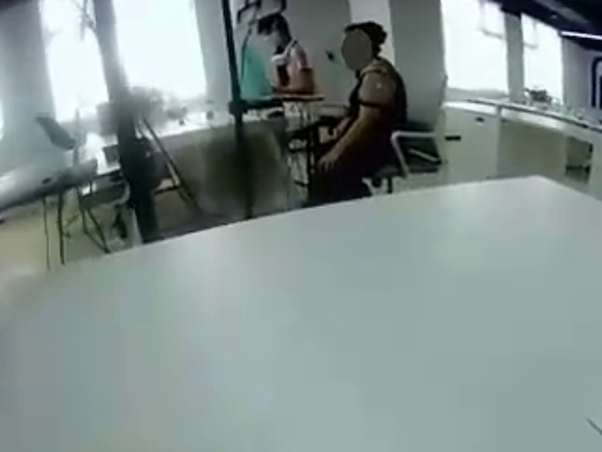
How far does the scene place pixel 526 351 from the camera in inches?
10.38

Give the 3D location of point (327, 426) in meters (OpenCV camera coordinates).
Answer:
(0.018, 0.116, 0.210)

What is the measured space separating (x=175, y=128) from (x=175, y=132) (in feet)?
0.299

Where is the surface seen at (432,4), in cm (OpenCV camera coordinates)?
(150.2, -251.4, 374.4)

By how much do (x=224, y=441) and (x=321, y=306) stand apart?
0.520ft

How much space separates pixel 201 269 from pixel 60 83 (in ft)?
13.161

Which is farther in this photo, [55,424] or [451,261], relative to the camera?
[451,261]

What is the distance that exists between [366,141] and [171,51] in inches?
112.13

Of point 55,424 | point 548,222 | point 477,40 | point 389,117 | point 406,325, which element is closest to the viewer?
point 55,424

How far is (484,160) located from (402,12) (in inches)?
75.48

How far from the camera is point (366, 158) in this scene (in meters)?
1.929

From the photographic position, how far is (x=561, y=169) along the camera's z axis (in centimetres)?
299.6

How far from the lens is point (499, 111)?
262.5 cm

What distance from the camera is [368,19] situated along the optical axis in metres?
3.842

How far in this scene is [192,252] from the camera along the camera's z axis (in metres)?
0.462

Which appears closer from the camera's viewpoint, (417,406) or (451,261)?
(417,406)

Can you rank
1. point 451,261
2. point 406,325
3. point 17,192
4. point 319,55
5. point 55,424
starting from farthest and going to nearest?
point 319,55
point 17,192
point 451,261
point 406,325
point 55,424

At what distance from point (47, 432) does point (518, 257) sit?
1.609 ft

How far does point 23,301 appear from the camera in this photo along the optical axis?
37.3 centimetres

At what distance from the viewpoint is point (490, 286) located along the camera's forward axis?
1.176 ft

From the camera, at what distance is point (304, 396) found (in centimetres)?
23.5

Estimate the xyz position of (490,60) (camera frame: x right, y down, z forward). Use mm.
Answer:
(2642, -2390, 4720)
